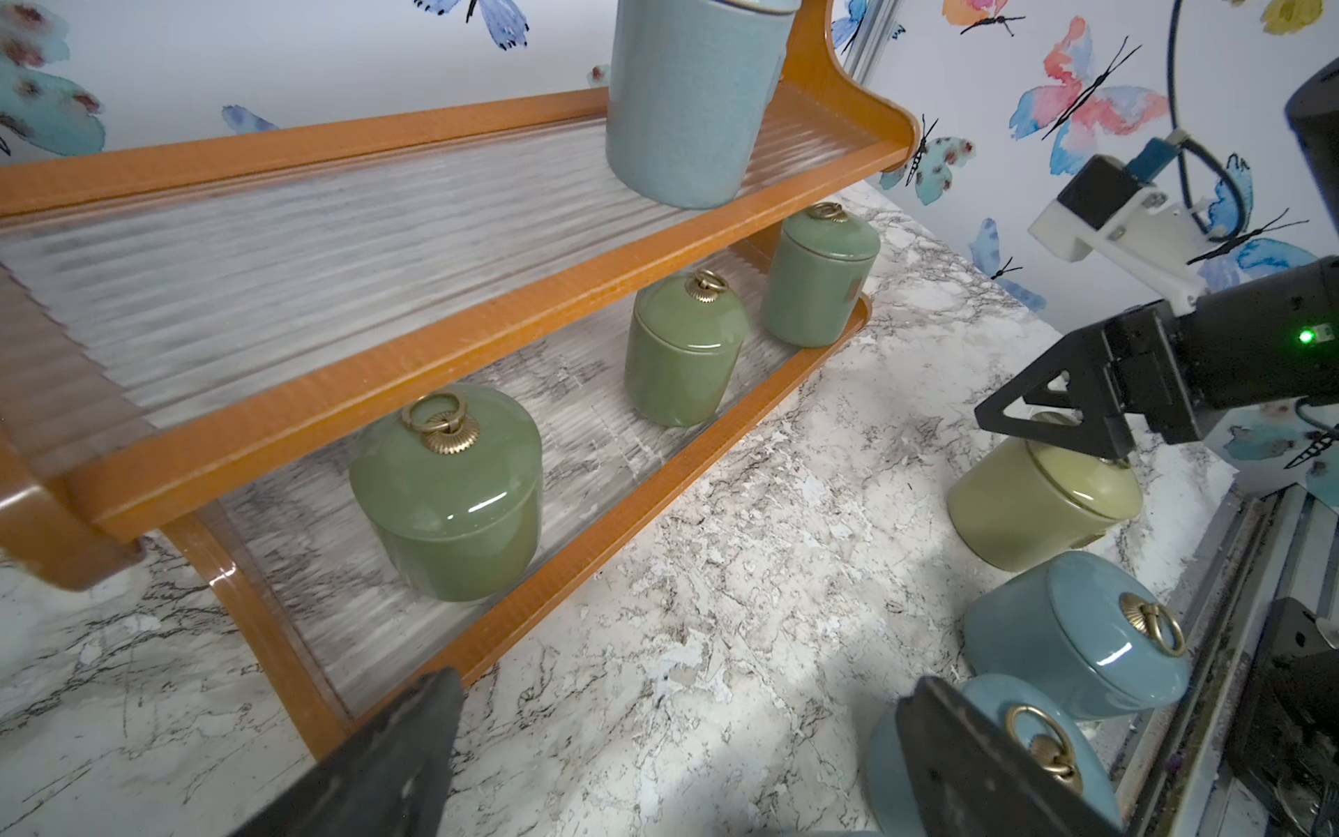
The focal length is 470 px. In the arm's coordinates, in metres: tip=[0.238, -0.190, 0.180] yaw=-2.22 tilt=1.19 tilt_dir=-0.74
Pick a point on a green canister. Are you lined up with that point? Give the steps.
Green canister: at (443, 469)
Spot straight below the gripper: (599, 785)
Offset right in the picture ~ -0.079 m
Offset up in the picture ~ 0.084 m
Picture right, in the arm's axes = (cos(yaw), sin(yaw)) = (cos(-2.22), sin(-2.22)) = (-0.605, -0.797)
Picture up, in the arm's axes = (-sin(yaw), cos(yaw)) = (0.797, -0.605)
Move = offset right * picture right + offset up * picture up = -0.079 * (-0.605, -0.797) + 0.084 * (0.797, -0.605) = (0.115, 0.012) m
Goal = tip + move = (0.238, -0.190) + (0.115, 0.012) = (0.353, -0.178) m
Length of the move = sqrt(0.115**2 + 0.012**2) = 0.116 m
Lined up (within 0.02 m)? 0.116 >= 0.02, so no
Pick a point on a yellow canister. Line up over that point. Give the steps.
Yellow canister: at (1039, 498)
Spot straight below the gripper: (599, 785)
Offset right in the picture ~ 0.264 m
Offset up in the picture ~ 0.140 m
Picture right, in the arm's axes = (cos(yaw), sin(yaw)) = (cos(-2.22), sin(-2.22)) = (-0.605, -0.797)
Picture up, in the arm's axes = (-sin(yaw), cos(yaw)) = (0.797, -0.605)
Move = offset right * picture right + offset up * picture up = 0.264 * (-0.605, -0.797) + 0.140 * (0.797, -0.605) = (-0.048, -0.295) m
Goal = tip + move = (0.238, -0.190) + (-0.048, -0.295) = (0.190, -0.485) m
Length of the move = sqrt((-0.048)**2 + (-0.295)**2) = 0.299 m
Lined up before the move (within 0.02 m)? 0.299 >= 0.02, so no
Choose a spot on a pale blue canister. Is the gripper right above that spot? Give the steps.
Pale blue canister: at (1011, 702)
Spot straight below the gripper: (599, 785)
Offset right in the picture ~ 0.167 m
Offset up in the picture ~ 0.023 m
Picture right, in the arm's axes = (cos(yaw), sin(yaw)) = (cos(-2.22), sin(-2.22)) = (-0.605, -0.797)
Picture up, in the arm's axes = (-sin(yaw), cos(yaw)) = (0.797, -0.605)
Move = offset right * picture right + offset up * picture up = 0.167 * (-0.605, -0.797) + 0.023 * (0.797, -0.605) = (-0.083, -0.147) m
Goal = tip + move = (0.238, -0.190) + (-0.083, -0.147) = (0.155, -0.337) m
Length of the move = sqrt((-0.083)**2 + (-0.147)**2) = 0.169 m
Lined up (within 0.02 m)? 0.169 >= 0.02, so no
